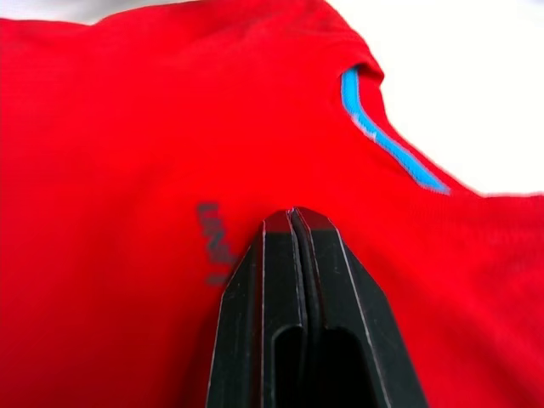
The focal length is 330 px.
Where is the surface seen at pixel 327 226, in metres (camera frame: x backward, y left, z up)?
(-0.075, -0.012, -0.006)

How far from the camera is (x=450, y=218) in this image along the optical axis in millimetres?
106

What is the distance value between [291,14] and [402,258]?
14.7 centimetres

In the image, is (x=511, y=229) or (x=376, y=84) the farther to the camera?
(x=376, y=84)

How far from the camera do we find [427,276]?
9.1 cm

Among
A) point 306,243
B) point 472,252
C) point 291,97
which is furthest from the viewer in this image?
point 291,97

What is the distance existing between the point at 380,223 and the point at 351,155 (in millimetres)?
31

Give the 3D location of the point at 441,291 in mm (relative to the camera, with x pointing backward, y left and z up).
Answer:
(-88, -45, -24)

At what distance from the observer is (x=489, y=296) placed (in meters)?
0.090

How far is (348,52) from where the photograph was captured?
0.523 feet

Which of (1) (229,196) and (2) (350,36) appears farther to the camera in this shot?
(2) (350,36)

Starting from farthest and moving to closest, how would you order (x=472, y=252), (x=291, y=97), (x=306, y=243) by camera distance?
1. (x=291, y=97)
2. (x=472, y=252)
3. (x=306, y=243)

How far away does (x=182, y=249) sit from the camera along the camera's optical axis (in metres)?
0.091

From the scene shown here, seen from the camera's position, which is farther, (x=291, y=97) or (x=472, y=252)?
(x=291, y=97)

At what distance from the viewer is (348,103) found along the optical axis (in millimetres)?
144

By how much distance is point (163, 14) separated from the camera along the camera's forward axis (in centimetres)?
17.5

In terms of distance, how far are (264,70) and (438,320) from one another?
0.117m

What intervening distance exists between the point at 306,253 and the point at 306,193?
0.138ft

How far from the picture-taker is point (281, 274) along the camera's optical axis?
6.3cm

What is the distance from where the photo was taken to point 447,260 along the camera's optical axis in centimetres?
9.7

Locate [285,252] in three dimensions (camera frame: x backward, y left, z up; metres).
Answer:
(-0.068, -0.002, -0.011)

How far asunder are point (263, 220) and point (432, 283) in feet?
0.159
